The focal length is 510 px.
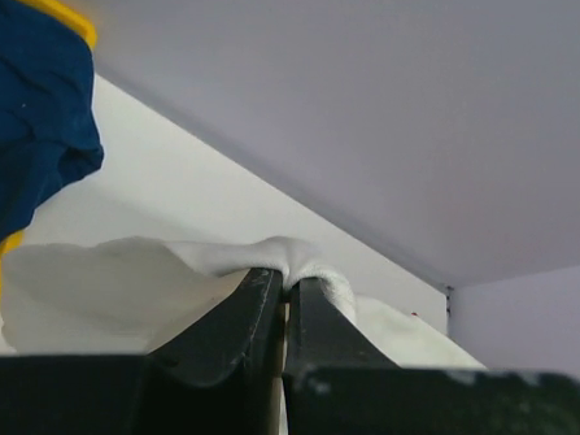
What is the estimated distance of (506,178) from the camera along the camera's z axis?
0.777 meters

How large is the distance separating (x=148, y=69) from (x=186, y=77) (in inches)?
1.93

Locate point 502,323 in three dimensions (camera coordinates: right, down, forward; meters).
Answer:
(0.465, 0.232, 1.101)

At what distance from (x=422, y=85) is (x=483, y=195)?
289mm

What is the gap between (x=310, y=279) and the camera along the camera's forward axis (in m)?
0.120

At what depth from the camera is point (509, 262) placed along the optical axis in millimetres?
1055

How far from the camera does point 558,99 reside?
609mm

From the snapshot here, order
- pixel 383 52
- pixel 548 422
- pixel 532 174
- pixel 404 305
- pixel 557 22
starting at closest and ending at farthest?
pixel 548 422
pixel 557 22
pixel 383 52
pixel 532 174
pixel 404 305

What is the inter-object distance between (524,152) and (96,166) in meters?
0.574

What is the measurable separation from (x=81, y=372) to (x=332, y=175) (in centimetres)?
80.6

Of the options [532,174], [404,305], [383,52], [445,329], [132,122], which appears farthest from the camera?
[445,329]

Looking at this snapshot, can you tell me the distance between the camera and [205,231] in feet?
2.380

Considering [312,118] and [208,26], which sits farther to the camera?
[312,118]

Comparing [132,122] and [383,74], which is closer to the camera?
[383,74]

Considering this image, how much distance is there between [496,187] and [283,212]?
345mm

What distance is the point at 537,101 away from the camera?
61.6 centimetres

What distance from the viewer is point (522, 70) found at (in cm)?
57.6

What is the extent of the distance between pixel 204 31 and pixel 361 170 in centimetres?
33.4

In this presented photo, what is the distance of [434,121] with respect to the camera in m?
0.677

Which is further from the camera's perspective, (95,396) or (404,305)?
(404,305)

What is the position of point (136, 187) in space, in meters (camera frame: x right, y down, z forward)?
(-0.198, -0.039, 0.665)

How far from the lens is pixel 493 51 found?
556 millimetres

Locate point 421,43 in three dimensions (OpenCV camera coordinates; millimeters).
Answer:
(146, -194, 560)
